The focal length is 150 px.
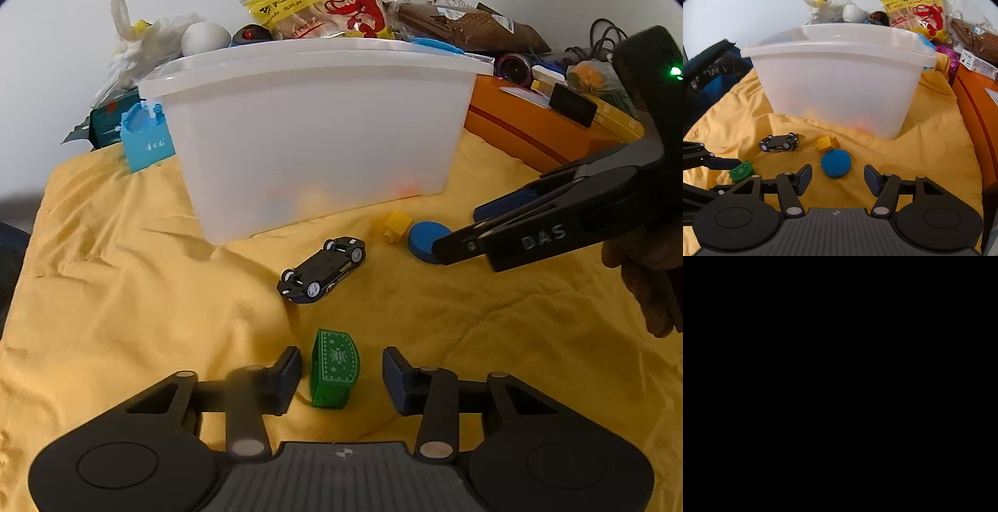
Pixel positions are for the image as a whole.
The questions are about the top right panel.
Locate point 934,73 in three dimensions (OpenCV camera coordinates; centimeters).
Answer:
(20.6, -12.1, 26.2)

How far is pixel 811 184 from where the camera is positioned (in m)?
0.176

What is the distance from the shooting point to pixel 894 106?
0.566 ft

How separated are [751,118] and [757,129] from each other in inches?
1.84

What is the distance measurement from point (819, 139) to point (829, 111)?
0.149 feet

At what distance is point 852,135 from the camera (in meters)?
0.226

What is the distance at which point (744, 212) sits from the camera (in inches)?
1.80

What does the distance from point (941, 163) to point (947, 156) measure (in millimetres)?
20

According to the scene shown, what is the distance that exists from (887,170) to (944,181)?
87 mm

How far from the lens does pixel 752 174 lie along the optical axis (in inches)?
6.73

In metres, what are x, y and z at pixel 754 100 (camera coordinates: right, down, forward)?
(-0.193, -0.063, 0.293)

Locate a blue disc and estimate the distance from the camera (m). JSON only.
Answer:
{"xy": [836, 163], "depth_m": 0.188}

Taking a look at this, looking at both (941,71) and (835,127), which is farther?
(941,71)

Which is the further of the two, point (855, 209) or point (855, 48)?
point (855, 48)

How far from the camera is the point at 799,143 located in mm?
215

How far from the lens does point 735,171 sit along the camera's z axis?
6.31 inches

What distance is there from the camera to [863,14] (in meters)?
0.447

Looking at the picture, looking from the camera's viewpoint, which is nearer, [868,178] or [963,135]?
[868,178]
